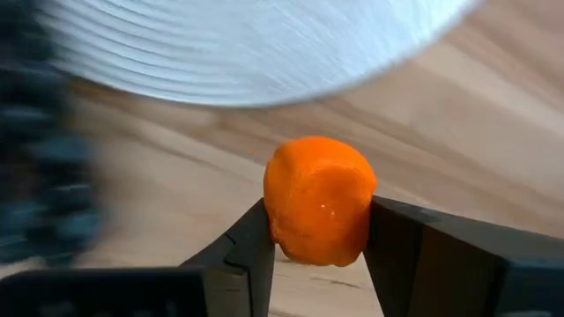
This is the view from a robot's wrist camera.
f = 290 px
the point at [550, 170] z-depth (inches): 7.7
depth excess of the point at [157, 18] over the orange at [319, 198] (inches): 2.4
distance from the orange at [319, 198] to the point at [550, 170] (inches): 8.1
line length the point at [463, 66] to the point at [211, 40] (inches): 5.8
the point at [463, 66] depth value (inches): 6.7
measured depth of the point at [22, 13] (inches): 4.7
